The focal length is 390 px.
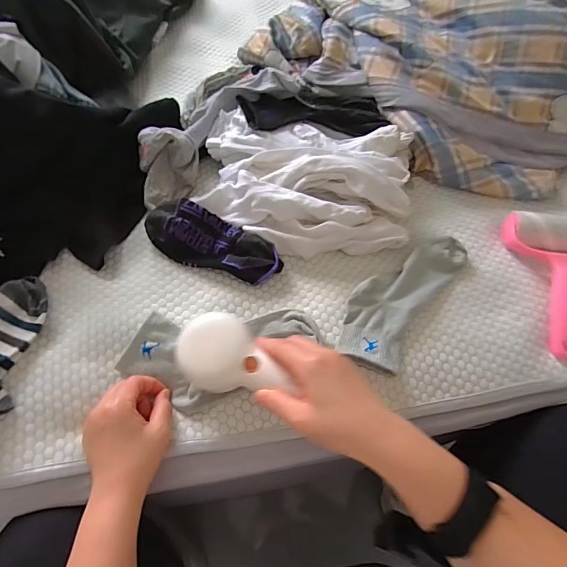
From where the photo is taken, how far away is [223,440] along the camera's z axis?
413 mm

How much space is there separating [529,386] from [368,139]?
1.243 ft

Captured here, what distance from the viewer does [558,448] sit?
0.461 meters

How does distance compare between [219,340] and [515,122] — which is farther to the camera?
[515,122]

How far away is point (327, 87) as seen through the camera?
0.667m

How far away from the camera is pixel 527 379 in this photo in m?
0.461

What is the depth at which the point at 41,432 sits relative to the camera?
0.408m

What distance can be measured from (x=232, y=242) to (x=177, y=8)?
59.3cm

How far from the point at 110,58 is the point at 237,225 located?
35.1 centimetres

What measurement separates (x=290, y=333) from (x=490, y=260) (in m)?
0.294

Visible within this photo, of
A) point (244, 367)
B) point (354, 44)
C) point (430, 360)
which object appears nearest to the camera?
point (244, 367)

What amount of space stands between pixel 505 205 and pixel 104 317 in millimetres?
575

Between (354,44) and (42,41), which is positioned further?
(354,44)

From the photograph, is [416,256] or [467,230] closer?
[416,256]

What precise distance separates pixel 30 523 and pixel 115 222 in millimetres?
348

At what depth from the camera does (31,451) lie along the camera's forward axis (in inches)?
15.75

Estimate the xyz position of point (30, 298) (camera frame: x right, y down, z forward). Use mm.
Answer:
(-285, 17, 443)

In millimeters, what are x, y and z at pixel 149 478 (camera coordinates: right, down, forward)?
(-126, 184, 370)

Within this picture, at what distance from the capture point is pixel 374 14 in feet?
2.094

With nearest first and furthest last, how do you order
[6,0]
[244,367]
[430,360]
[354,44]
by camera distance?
[244,367], [430,360], [6,0], [354,44]

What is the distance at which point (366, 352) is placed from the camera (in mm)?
447

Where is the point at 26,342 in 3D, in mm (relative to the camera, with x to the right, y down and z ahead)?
(-280, 64, 430)

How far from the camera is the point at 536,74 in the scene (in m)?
0.593
